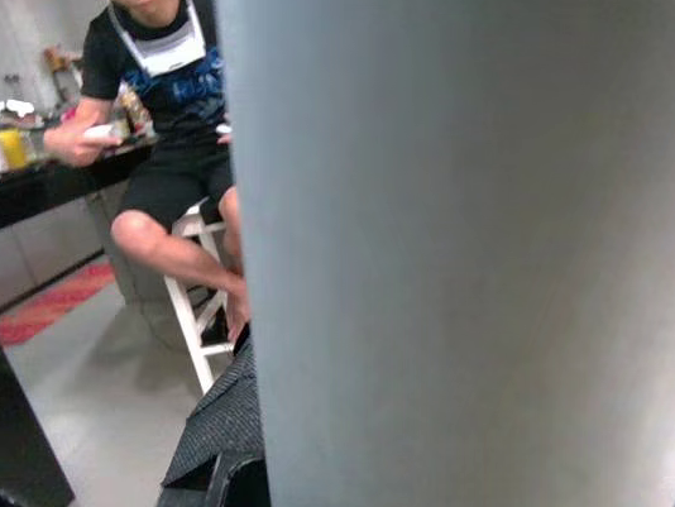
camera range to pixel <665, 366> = 4.6 centimetres
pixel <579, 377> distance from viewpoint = 4.5 centimetres
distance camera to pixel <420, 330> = 4.6 centimetres
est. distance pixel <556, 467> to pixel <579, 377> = 1.1 centimetres
